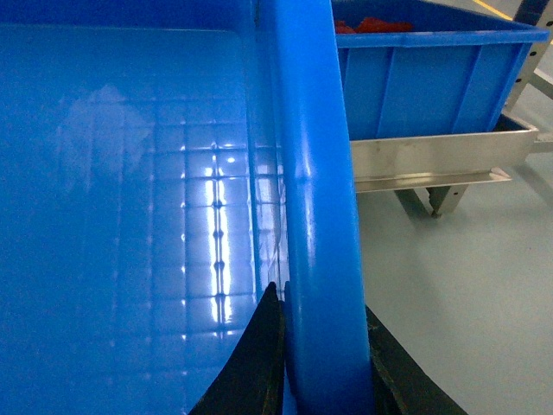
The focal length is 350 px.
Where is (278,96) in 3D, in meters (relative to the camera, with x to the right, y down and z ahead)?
(-0.001, -0.030, 0.087)

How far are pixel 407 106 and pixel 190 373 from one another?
527 mm

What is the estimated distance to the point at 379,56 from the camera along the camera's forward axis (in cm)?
50.8

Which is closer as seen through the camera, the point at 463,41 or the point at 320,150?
the point at 320,150

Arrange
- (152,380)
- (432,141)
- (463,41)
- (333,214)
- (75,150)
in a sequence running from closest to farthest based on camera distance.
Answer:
(333,214) < (152,380) < (75,150) < (463,41) < (432,141)

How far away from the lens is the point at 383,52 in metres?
0.51

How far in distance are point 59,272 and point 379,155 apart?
0.50 meters

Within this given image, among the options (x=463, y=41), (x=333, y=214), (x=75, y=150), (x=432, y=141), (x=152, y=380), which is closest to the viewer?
(x=333, y=214)

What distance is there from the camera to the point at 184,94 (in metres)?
0.26

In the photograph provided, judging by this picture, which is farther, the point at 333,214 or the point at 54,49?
the point at 54,49

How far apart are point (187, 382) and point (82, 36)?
0.840ft

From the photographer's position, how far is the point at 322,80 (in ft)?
0.28

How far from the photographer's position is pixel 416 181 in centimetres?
64.7

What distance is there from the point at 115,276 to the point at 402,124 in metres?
0.52

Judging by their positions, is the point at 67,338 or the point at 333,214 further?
the point at 67,338

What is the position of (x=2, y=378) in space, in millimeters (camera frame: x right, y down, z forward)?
(-158, 91, 194)

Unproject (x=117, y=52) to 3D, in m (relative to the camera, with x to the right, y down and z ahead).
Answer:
(-0.124, -0.123, 0.258)

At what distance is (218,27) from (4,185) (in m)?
0.19

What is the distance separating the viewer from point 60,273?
0.21 m

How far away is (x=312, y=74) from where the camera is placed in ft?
0.28

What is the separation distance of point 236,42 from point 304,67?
0.706 ft

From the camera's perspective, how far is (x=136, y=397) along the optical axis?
7.81 inches

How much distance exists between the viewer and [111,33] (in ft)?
0.85
